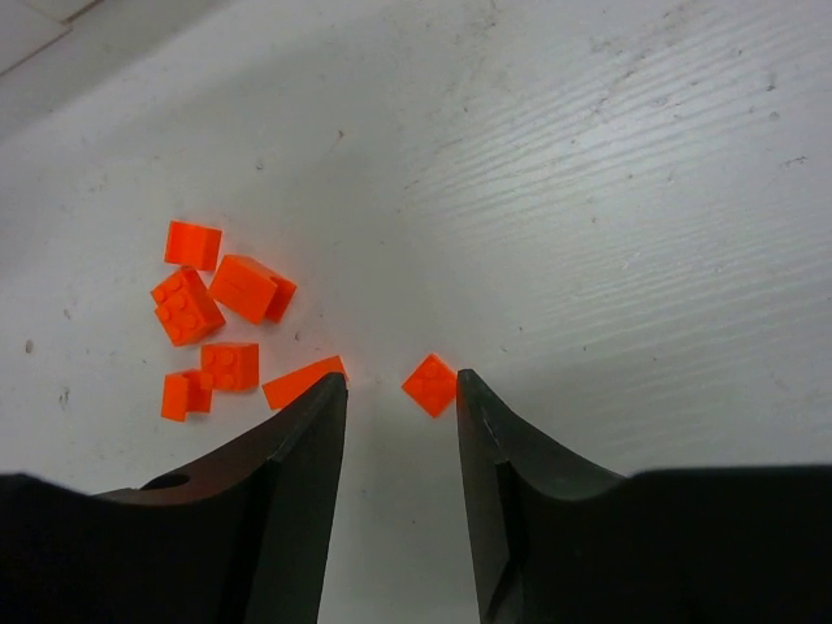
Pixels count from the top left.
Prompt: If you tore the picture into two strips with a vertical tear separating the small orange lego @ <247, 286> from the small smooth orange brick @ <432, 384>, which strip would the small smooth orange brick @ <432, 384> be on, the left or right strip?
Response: Right

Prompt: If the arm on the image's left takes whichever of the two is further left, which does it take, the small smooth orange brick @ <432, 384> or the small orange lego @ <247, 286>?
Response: The small orange lego

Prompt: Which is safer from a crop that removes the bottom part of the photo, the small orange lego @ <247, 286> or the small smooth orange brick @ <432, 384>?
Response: The small orange lego

